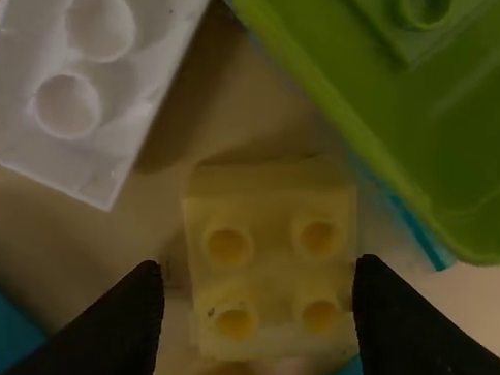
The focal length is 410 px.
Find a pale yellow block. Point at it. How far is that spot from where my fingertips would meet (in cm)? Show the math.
Where the fingertips would meet: pixel (259, 280), depth ≈ 9.5 cm
Pale yellow block: pixel (271, 227), depth ≈ 7.7 cm
Ahead = object depth - fingertip depth = 7.7 - 9.5 = -1.8 cm
Right of the fingertips ≈ 0.2 cm
Down from the fingertips ≈ -1.6 cm
Distance = sqrt(ahead^2 + right^2 + down^2) = sqrt((-1.8)^2 + 0.2^2 + (-1.6)^2) = 2.4 cm
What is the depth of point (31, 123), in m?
0.078
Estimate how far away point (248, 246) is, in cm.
7.6
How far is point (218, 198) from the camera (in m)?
0.077
